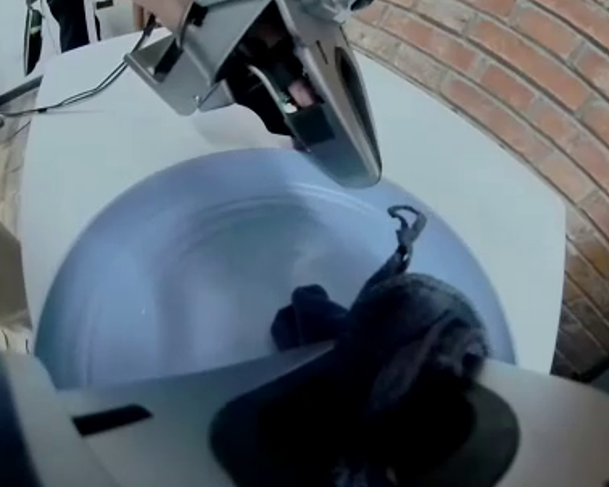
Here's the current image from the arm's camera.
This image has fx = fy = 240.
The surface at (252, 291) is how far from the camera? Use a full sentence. The distance from the camera to the surface at (252, 291) is 16.3 centimeters.
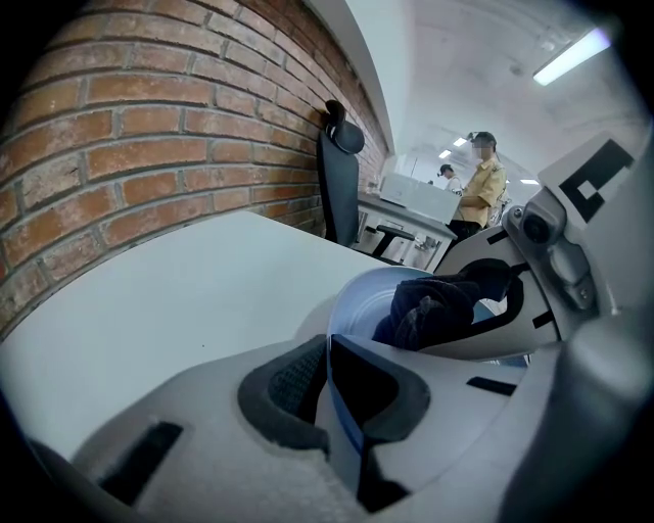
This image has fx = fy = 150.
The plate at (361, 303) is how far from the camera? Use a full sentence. The distance from the camera to the plate at (361, 303) is 15.8 centimeters.
